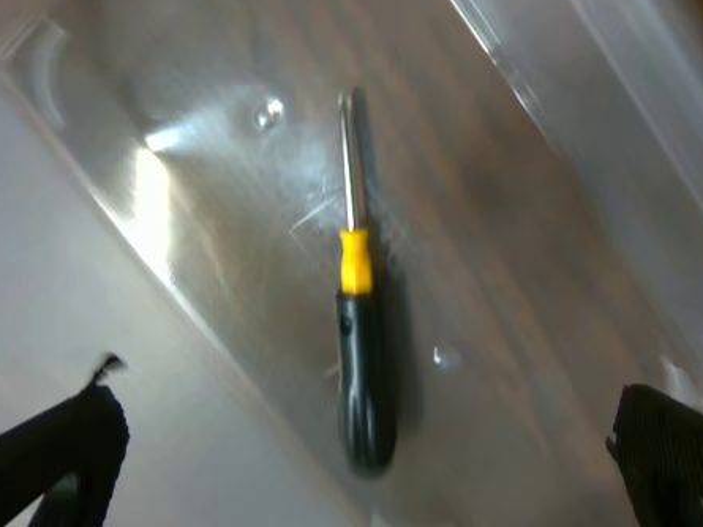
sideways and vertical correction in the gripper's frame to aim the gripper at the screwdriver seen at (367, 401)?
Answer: right 0.1 cm / down 6.9 cm
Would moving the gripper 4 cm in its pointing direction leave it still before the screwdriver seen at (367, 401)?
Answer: yes
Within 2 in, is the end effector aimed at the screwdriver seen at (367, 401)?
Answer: no
